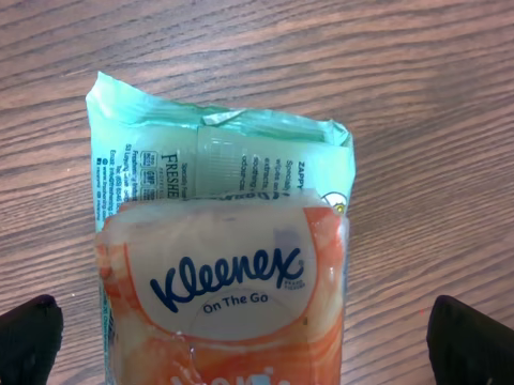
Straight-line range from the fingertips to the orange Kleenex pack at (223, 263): 26 mm.
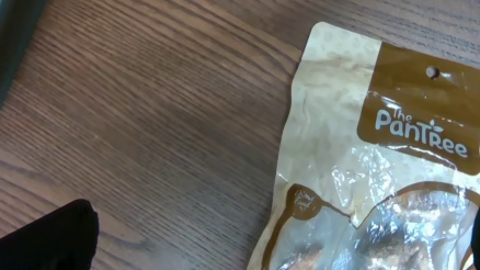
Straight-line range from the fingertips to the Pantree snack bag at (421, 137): 129 mm.
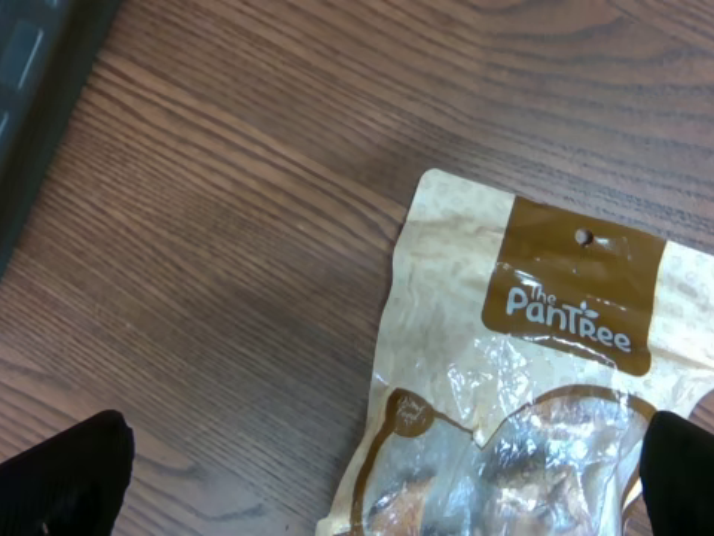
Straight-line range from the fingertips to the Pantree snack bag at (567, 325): 129 mm.
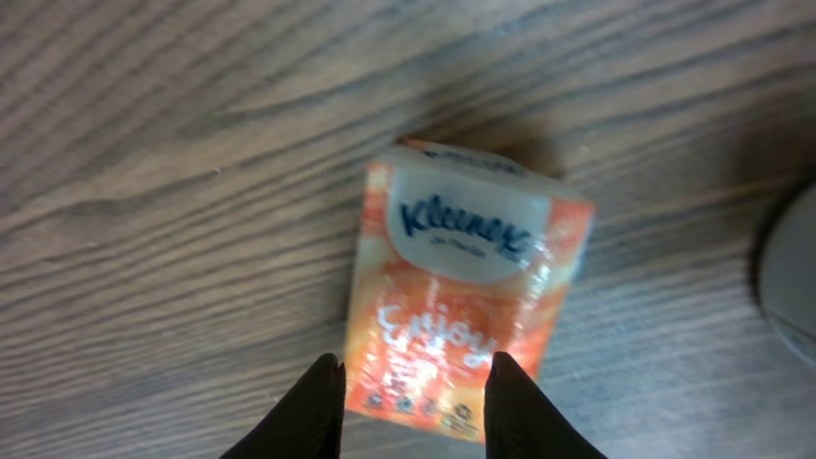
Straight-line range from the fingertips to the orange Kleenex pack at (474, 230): 38 mm.
